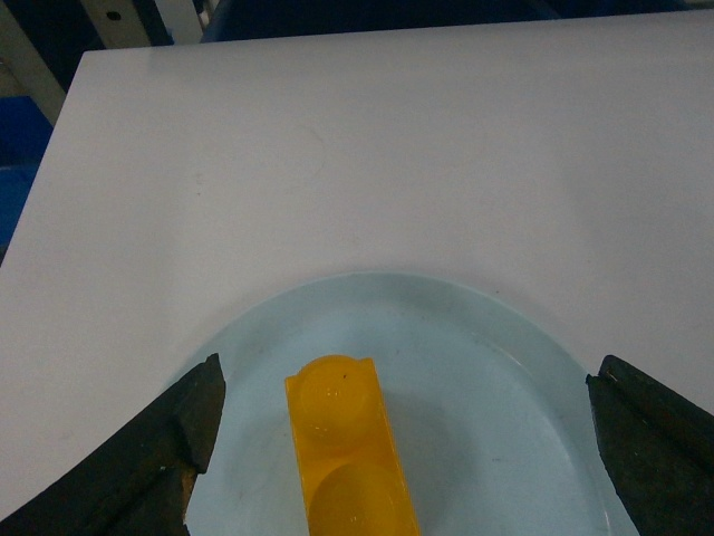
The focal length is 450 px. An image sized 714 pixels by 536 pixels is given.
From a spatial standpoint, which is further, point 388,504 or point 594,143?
point 594,143

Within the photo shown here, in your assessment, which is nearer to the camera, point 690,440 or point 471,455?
point 690,440

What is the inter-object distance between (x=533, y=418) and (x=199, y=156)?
0.746 ft

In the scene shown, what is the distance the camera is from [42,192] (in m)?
0.25

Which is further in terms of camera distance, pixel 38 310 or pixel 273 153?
pixel 273 153

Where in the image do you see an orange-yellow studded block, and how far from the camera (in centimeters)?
(347, 446), 12.5 centimeters

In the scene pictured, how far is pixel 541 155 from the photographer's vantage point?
263mm

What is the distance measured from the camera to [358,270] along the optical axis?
0.22 meters

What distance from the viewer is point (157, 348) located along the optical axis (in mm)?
198

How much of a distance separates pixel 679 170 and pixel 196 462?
0.29 metres

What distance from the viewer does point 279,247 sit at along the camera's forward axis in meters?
0.23

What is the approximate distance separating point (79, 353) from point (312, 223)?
0.12m

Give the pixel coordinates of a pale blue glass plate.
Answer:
(492, 369)

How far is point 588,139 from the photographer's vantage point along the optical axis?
0.887 feet

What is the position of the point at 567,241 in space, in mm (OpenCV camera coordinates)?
(101, -20, 228)

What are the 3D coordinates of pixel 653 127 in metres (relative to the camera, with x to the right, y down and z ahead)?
(0.175, -0.094, 0.276)

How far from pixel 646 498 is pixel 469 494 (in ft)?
0.30

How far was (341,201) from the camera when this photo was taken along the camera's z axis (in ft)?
0.80

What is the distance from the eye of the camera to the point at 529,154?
263 mm
